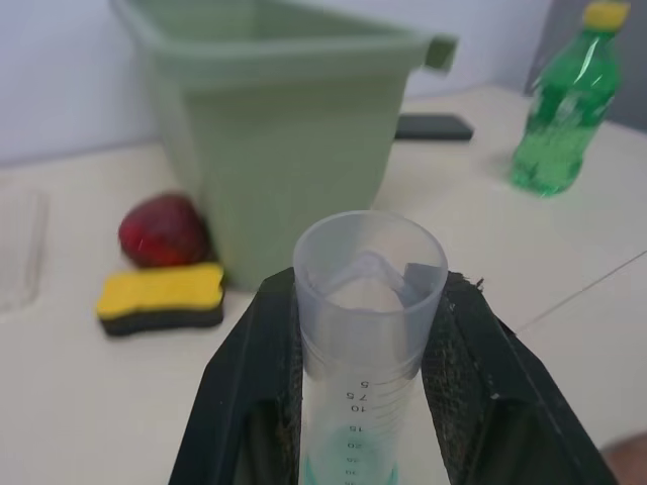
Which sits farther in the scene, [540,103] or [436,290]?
[540,103]

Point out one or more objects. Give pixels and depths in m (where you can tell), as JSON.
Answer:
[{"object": "clear plastic test tube", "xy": [367, 333]}, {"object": "red fruit", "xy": [163, 227], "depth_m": 0.246}, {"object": "yellow sponge", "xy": [161, 296], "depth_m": 0.231}]

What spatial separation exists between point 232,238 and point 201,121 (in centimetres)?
7.7

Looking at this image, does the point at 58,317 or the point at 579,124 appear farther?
the point at 579,124

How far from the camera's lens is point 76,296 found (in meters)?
0.25

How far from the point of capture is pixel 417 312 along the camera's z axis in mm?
69

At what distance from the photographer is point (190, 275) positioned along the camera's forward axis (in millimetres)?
245

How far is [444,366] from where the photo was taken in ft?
0.24

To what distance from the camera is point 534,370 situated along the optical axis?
64mm

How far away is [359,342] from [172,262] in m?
0.21

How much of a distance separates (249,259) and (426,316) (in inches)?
7.45

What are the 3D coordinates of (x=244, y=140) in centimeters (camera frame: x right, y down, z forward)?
(-3.8, -5.0, 19.3)

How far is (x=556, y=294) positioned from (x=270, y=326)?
0.26 m

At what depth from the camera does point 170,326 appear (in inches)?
9.23

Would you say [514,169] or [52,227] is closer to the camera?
[52,227]

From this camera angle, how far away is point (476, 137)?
489mm

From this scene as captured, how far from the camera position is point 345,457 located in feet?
0.37

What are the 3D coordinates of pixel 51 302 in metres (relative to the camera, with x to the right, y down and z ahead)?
(-0.173, 0.037, 0.250)
